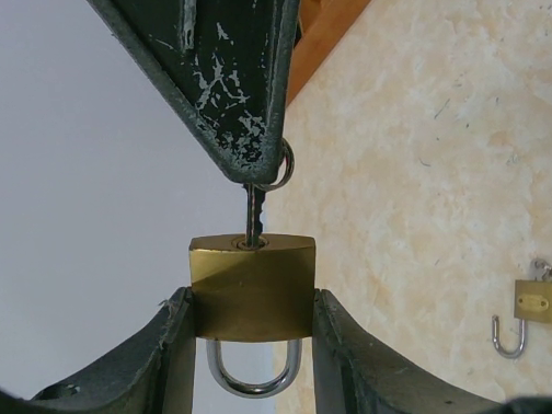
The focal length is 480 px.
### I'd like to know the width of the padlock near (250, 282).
0.035 m

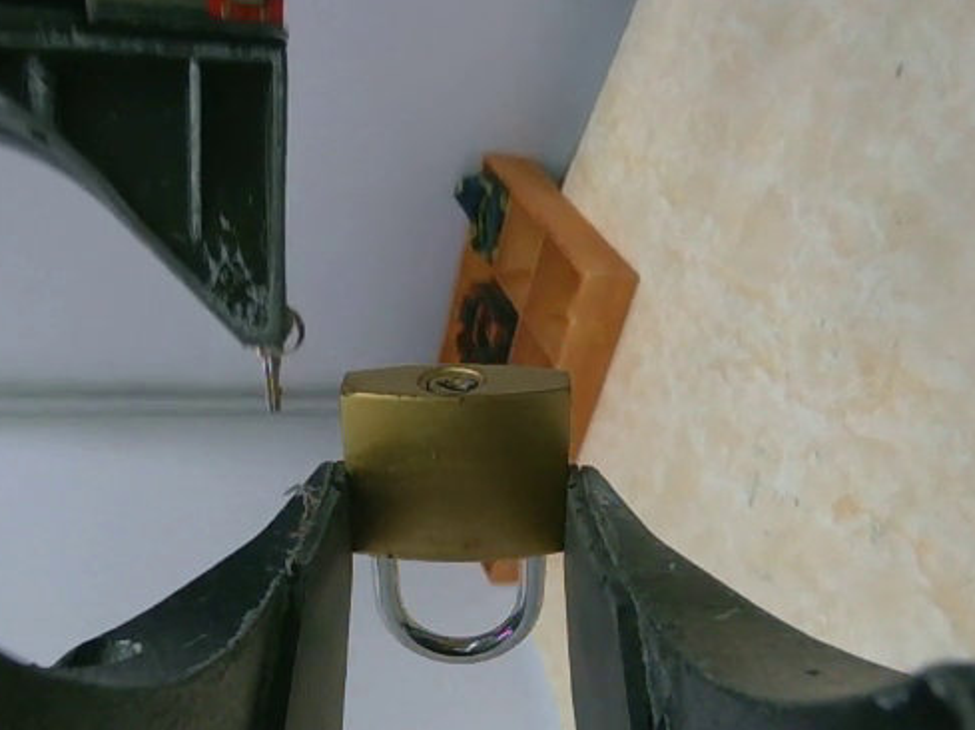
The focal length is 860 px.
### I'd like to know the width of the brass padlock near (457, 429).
0.035 m

